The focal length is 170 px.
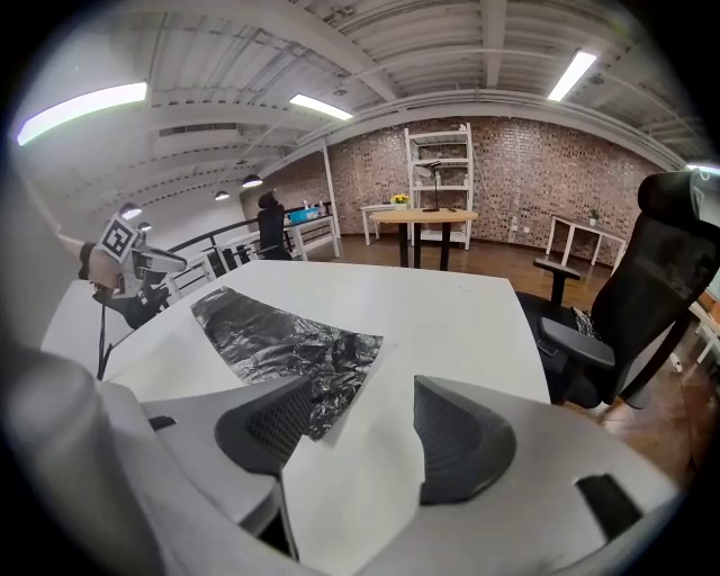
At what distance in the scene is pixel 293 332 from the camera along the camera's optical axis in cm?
22.1

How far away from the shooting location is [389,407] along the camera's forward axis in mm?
125

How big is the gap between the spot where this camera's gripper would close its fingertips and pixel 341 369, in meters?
0.069

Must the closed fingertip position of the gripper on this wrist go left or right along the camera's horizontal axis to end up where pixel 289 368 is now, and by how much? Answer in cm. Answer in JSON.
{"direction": "left", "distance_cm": 7.4}

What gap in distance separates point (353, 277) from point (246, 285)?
0.296 m

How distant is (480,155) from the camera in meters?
2.105

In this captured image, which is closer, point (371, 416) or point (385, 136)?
point (371, 416)

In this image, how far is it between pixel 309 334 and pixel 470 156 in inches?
119.45

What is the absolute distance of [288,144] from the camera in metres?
3.199

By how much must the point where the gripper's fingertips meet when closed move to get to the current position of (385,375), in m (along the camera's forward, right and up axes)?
(0.047, 0.029, -0.028)

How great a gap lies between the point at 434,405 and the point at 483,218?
11.999ft

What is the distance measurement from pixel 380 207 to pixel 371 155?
1378 millimetres

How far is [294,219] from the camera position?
2.436 metres

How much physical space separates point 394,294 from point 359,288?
0.067m

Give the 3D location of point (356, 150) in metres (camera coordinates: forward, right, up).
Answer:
(3.109, -0.144, 3.119)

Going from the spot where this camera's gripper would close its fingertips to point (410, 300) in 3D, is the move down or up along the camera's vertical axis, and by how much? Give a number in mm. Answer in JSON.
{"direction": "up", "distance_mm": 38}

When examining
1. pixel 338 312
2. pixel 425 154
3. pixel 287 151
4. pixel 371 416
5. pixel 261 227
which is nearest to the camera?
pixel 371 416

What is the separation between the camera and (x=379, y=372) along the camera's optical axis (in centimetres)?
15.7

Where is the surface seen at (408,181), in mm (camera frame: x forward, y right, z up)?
(2981, 925, 2191)

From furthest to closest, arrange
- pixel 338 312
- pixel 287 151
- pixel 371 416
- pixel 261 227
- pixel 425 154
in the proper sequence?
pixel 287 151
pixel 425 154
pixel 261 227
pixel 338 312
pixel 371 416

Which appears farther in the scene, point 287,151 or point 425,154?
point 287,151

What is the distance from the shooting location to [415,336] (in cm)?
18.8

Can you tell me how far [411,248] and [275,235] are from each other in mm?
2201

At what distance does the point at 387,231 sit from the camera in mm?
3781

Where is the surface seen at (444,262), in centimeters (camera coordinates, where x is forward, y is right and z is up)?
(152.6, 79.2, 27.5)

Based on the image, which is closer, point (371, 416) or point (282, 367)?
point (371, 416)

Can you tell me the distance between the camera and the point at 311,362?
6.95 inches
